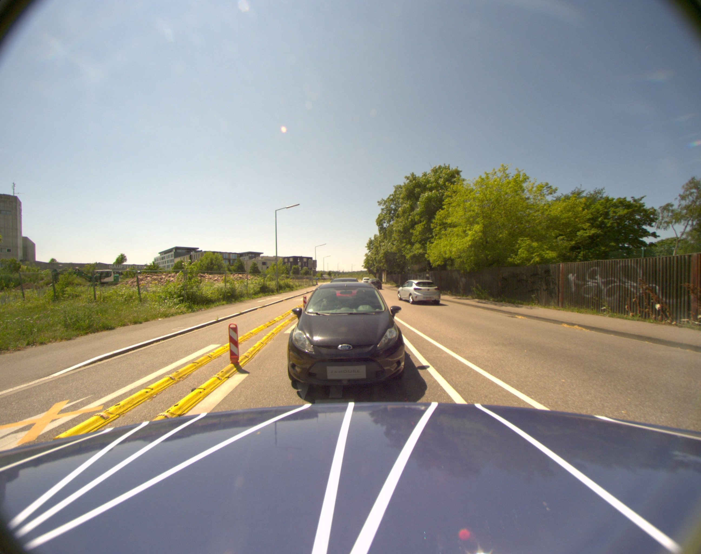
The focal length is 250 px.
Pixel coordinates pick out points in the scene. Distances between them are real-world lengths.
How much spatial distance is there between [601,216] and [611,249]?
7.19 m

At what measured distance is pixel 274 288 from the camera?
83.2 feet

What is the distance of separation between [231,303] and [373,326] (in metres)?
14.0

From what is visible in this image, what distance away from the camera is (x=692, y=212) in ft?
152

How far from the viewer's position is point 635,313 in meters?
8.20

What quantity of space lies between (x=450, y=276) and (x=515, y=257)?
799 cm

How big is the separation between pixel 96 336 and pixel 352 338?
839cm

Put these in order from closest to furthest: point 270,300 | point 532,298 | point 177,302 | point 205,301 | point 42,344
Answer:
point 42,344 → point 177,302 → point 532,298 → point 205,301 → point 270,300

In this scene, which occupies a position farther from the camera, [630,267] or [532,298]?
[532,298]

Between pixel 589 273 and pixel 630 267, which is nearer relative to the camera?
pixel 630 267

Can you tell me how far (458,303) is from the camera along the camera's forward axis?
1494cm

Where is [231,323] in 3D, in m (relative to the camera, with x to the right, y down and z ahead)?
(-4.70, 1.71, 9.59)

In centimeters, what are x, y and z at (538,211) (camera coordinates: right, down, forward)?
(1057, -385, 1392)

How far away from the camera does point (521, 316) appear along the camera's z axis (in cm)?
1012

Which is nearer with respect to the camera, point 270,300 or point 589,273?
point 589,273

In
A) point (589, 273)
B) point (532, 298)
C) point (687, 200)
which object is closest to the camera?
point (589, 273)

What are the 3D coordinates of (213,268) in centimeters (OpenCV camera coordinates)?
(-3577, -281, 6359)

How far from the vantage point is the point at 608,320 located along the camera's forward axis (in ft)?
28.3

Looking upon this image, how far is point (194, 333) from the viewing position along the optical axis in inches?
307

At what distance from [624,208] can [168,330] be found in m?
68.2

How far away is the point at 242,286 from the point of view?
18786 mm

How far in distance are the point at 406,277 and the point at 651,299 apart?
28.7 m

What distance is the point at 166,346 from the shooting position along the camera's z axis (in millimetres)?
6462
